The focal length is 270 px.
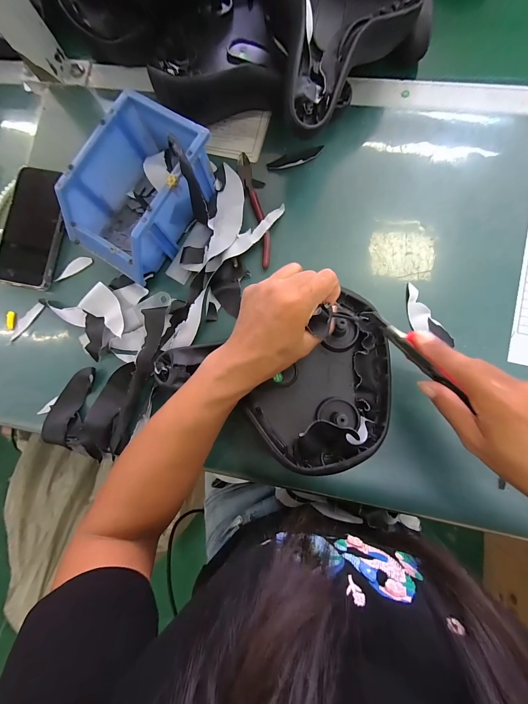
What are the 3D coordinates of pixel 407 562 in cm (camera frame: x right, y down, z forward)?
(10.4, 15.3, 19.5)

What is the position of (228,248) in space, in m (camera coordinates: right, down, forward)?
(-0.045, -0.130, 0.335)

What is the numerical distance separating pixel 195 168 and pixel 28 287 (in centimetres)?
27.9

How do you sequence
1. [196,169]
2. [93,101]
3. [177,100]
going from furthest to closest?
[93,101] → [177,100] → [196,169]

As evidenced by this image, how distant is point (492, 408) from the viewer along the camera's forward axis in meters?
0.192

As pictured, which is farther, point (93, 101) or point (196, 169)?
point (93, 101)

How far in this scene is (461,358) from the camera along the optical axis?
202mm

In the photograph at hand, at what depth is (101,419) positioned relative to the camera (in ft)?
1.069

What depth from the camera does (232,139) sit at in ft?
1.207

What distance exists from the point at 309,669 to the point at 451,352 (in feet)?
0.689

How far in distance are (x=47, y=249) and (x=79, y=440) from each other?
259 millimetres

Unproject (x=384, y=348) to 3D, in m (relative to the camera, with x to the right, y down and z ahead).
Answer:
(0.123, -0.003, 0.274)

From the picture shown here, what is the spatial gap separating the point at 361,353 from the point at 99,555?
28.5 cm

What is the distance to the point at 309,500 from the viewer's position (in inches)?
13.89

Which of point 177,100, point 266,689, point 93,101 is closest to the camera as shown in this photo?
point 266,689

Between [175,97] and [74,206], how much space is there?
0.605 ft

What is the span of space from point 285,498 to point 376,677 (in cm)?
24.0

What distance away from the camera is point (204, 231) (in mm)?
348

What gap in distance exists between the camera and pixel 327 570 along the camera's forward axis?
17.1cm

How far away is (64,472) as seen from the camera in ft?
2.434

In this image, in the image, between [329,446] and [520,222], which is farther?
[520,222]

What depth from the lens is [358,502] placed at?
0.312 m

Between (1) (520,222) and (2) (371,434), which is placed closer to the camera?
(2) (371,434)
